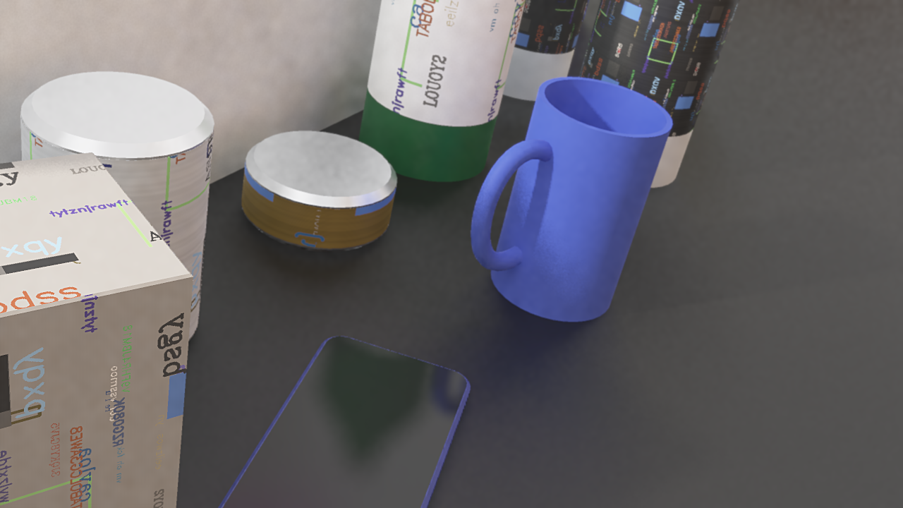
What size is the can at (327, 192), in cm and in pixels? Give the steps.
Real size ≈ 8.2 cm
Edge pixels: (243, 183), (393, 199)
Size in pixels = sqrt((393 - 243)^2 + (199 - 183)^2) = 151 px
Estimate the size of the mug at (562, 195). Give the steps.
Real size ≈ 13.0 cm
Edge pixels: (523, 309), (602, 81)
Size in pixels = sqrt((602 - 523)^2 + (309 - 81)^2) = 241 px
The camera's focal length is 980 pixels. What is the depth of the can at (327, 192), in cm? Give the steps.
Distance from the camera = focal length * real size / size in pixels = 980 * 8.2 / 151 = 53.2 cm
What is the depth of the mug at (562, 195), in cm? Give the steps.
Distance from the camera = focal length * real size / size in pixels = 980 * 13.0 / 241 = 52.9 cm
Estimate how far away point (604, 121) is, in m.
0.538
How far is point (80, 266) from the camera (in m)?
0.277
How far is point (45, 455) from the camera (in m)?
0.287
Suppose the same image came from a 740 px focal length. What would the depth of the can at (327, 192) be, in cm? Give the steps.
Distance from the camera = focal length * real size / size in pixels = 740 * 8.2 / 151 = 40.2 cm
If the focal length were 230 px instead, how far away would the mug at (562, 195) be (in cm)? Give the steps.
Distance from the camera = focal length * real size / size in pixels = 230 * 13.0 / 241 = 12.4 cm
